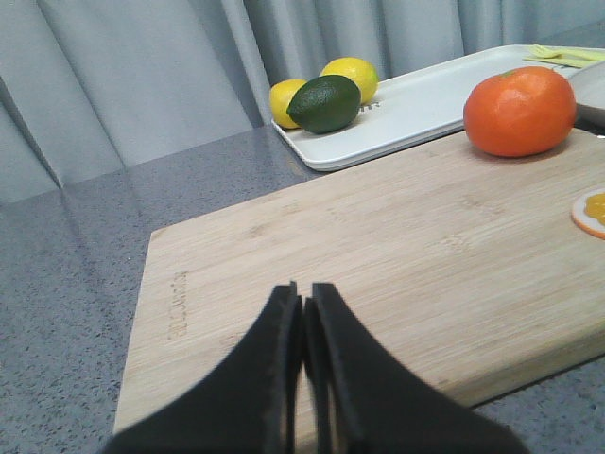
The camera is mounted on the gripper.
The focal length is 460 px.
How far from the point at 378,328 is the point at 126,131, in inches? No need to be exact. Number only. 21
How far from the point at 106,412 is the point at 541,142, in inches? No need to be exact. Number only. 12
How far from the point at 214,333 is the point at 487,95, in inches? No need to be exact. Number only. 10
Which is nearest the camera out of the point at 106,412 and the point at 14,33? point at 106,412
